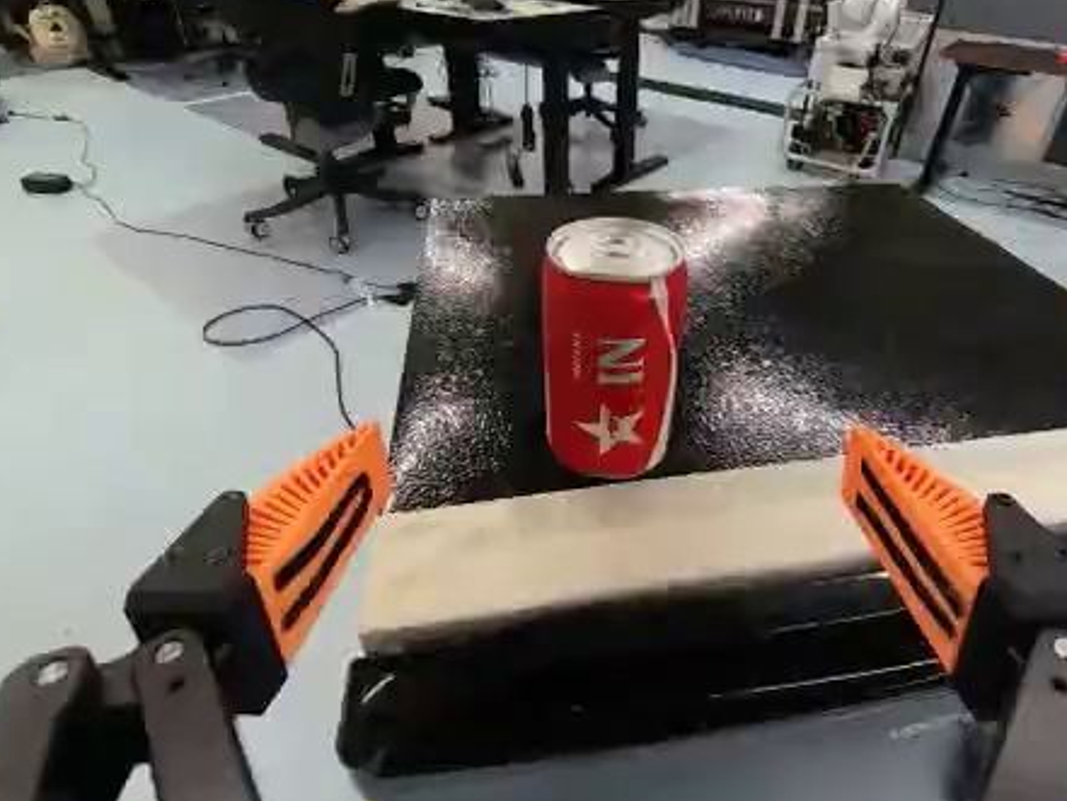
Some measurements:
What does the red can measure across? Roughly is fine. Reply in plain English. The red can has a width of 5 cm.
If I drew a straight line from the red can to the small fridge, how long would it be? Roughly is fine. Reply in plain English. The direct distance between the red can and the small fridge works out to 21 cm.
In this picture, how far from the camera is the small fridge? Roughly is fine. Reply in plain English. Along the camera's viewing axis, the small fridge is 38 cm out.
Okay, and how long is the red can? Roughly is fine. Reply in plain English. The length of the red can is about 11 cm.
camera to the red can distance pls
Roughly is fine. Reply in plain English. The distance from the camera to the red can is 22 cm.
